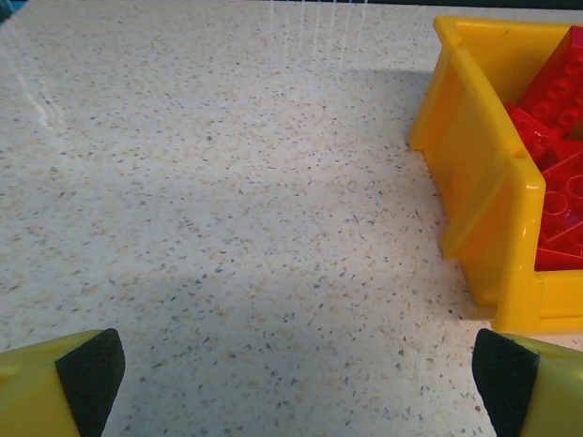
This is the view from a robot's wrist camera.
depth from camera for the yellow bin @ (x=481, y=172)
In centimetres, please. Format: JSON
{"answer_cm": 18.1}
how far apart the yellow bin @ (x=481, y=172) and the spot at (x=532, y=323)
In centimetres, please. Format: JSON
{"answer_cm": 7.3}
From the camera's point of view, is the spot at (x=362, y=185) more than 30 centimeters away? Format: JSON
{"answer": false}
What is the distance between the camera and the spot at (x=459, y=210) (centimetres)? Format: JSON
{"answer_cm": 19.3}
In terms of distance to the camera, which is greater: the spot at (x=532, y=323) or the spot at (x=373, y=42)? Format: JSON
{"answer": "spot at (x=373, y=42)"}
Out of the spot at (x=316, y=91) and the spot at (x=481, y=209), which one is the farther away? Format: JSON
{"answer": "spot at (x=316, y=91)"}
